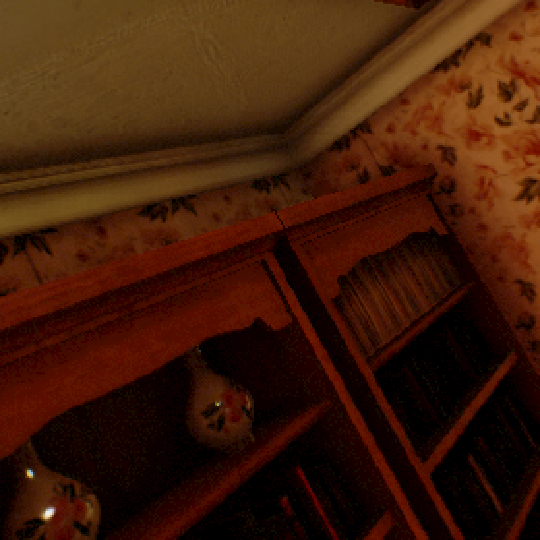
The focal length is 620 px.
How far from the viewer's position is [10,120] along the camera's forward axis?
2.02m

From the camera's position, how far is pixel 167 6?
6.01 ft

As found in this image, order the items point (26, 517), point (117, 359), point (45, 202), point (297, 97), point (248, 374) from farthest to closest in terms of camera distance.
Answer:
1. point (297, 97)
2. point (45, 202)
3. point (248, 374)
4. point (117, 359)
5. point (26, 517)

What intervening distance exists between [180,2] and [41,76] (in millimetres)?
479

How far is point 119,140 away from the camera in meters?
2.61

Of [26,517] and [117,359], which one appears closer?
[26,517]

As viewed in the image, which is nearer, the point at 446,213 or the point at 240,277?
the point at 240,277

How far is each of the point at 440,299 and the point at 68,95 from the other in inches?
73.8

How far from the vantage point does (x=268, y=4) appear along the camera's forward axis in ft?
6.97

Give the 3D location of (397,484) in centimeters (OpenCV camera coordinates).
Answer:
(42, 68, 206)

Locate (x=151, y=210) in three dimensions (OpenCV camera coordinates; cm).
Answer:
(-54, -29, 288)

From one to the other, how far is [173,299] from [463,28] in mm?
2112

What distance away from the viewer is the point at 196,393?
6.43ft

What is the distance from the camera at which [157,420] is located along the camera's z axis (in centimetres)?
207

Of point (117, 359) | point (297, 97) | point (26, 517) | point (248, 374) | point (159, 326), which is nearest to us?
point (26, 517)

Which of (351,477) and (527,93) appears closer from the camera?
(351,477)

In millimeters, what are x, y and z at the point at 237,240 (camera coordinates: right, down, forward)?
(-100, -101, 1958)

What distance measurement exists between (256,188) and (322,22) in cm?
117

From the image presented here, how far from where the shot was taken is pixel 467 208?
3.23 metres

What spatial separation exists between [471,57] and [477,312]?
1299mm

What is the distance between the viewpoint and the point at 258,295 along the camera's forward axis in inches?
80.0

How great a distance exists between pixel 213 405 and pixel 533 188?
2.00m

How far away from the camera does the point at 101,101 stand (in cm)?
220
